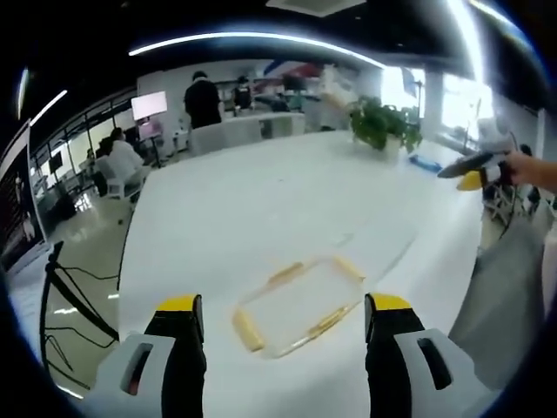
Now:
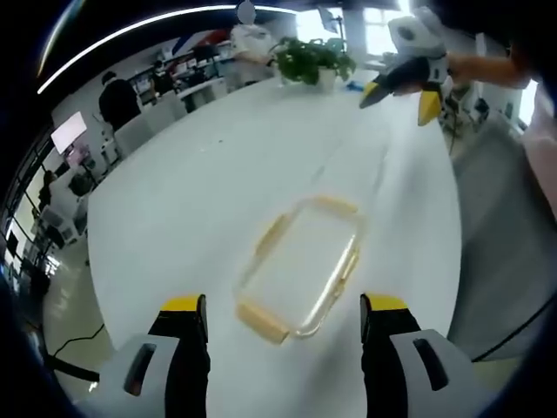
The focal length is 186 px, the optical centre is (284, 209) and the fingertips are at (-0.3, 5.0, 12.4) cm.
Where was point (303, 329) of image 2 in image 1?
[276, 348]
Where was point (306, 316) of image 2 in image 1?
[282, 340]
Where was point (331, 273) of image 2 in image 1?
[316, 319]
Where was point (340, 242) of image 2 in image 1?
[336, 300]
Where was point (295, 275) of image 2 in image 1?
[289, 310]
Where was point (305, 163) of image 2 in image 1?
[340, 225]
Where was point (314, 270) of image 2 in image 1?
[305, 312]
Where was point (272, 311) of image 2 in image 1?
[259, 328]
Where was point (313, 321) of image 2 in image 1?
[286, 346]
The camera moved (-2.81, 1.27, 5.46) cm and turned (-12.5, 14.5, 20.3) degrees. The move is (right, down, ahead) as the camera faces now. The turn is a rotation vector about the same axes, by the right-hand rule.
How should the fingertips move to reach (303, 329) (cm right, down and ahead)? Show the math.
Match in image 1: (276, 348)
Lens distortion: too large to triangulate
Depth ~ 16.6 cm
Right of the camera ~ 2.0 cm
Down from the camera ~ 12.8 cm
From the fingertips = (right, down, depth) - fingertips = (2.0, 12.8, 16.6) - (-0.3, 5.0, 12.4) = (2.3, 7.8, 4.2) cm
Would closing now pinch that exact spot? no
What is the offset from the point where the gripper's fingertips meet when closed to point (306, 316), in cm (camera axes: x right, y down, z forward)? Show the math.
Match in image 1: (282, 340)
Lens distortion: too large to triangulate
Depth ~ 17.5 cm
Right of the camera ~ 2.4 cm
Down from the camera ~ 11.6 cm
From the fingertips = (right, down, depth) - fingertips = (2.4, 11.6, 17.5) - (-0.3, 5.0, 12.4) = (2.7, 6.6, 5.1) cm
Would closing now pinch that exact spot? no
